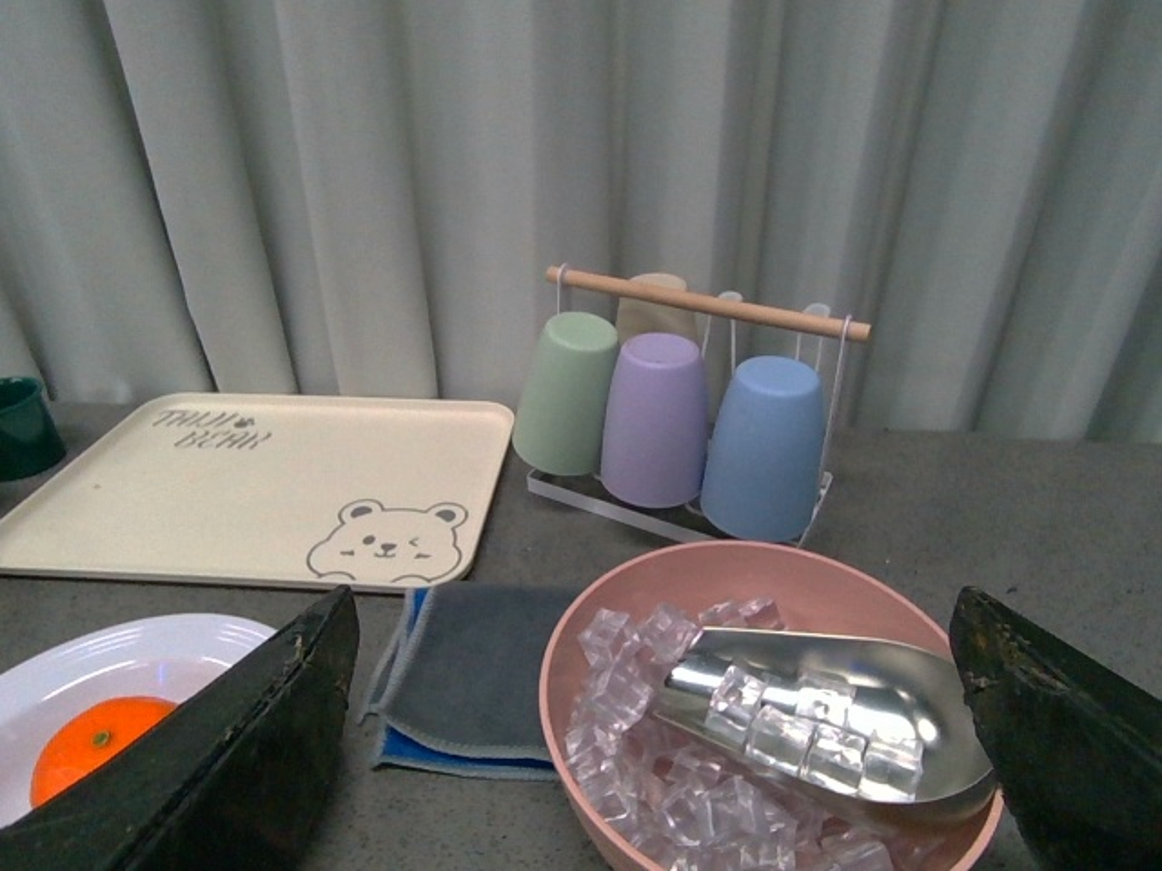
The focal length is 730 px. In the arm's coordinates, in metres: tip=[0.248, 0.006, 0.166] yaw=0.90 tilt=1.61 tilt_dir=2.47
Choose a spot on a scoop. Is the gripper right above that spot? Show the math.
Scoop: at (905, 694)
Where the gripper would land: below the image
Offset right in the image ≈ 0.128 m
Offset up in the image ≈ 0.149 m
Image right, in the arm's axes = (cos(yaw), sin(yaw)) = (cos(0.90), sin(0.90)) = (0.622, 0.783)
Image up, in the arm's axes = (-sin(yaw), cos(yaw)) = (-0.783, 0.622)
Move = offset right × image right + offset up × image up = 0.128 × (0.622, 0.783) + 0.149 × (-0.783, 0.622) = (-0.037, 0.193) m
New position = tip + move = (0.248, 0.006) + (-0.037, 0.193) = (0.211, 0.199) m
Distance to move = √((-0.037)² + 0.193²) = 0.197 m
Lined up (within 0.02 m)? 0.197 ≥ 0.02, so no
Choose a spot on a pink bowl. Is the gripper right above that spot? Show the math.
Pink bowl: at (821, 594)
Where the gripper would land: below the image
Offset right in the image ≈ 0.116 m
Offset up in the image ≈ 0.231 m
Image right, in the arm's axes = (cos(yaw), sin(yaw)) = (cos(0.90), sin(0.90)) = (0.622, 0.783)
Image up, in the arm's axes = (-sin(yaw), cos(yaw)) = (-0.783, 0.622)
Move = offset right × image right + offset up × image up = 0.116 × (0.622, 0.783) + 0.231 × (-0.783, 0.622) = (-0.109, 0.235) m
New position = tip + move = (0.248, 0.006) + (-0.109, 0.235) = (0.139, 0.241) m
Distance to move = √((-0.109)² + 0.235²) = 0.259 m
Lined up (within 0.02 m)? 0.259 ≥ 0.02, so no
